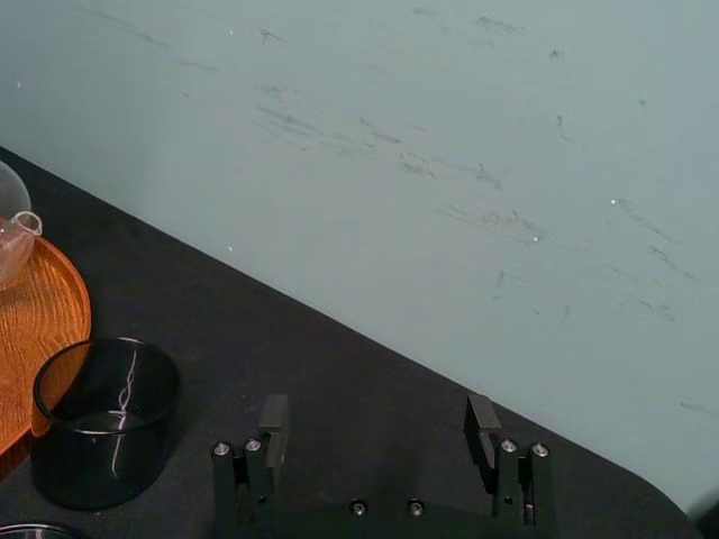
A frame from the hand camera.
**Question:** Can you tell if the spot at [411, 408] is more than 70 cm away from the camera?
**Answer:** nope

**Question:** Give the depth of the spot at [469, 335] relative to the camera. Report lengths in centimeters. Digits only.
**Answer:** 41.0

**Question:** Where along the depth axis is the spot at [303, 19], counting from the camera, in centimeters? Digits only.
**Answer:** 36.5

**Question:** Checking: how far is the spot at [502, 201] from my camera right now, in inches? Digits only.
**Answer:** 14.4

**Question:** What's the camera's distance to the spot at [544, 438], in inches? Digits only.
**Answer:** 15.4

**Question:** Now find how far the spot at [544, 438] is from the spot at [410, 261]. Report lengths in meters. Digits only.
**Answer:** 0.198

